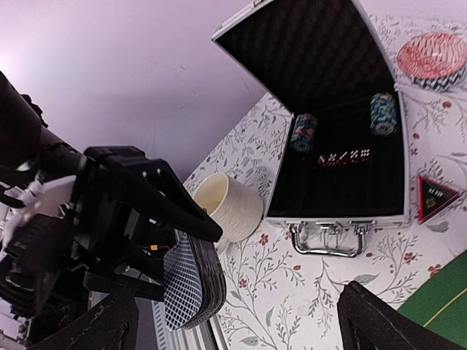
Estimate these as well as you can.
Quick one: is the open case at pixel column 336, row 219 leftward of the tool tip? No
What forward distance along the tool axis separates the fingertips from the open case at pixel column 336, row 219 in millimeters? About 165 mm
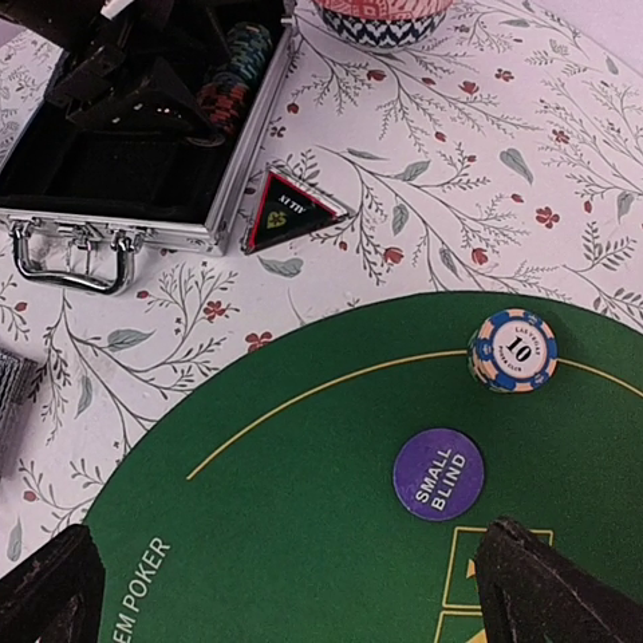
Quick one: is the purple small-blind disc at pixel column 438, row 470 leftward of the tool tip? No
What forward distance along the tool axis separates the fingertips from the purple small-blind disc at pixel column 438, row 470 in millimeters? About 96 mm
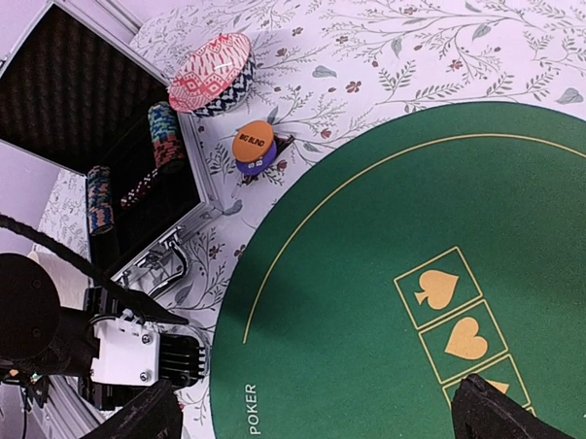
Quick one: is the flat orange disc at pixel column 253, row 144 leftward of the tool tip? Yes
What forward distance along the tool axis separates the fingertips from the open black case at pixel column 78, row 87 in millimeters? About 306 mm
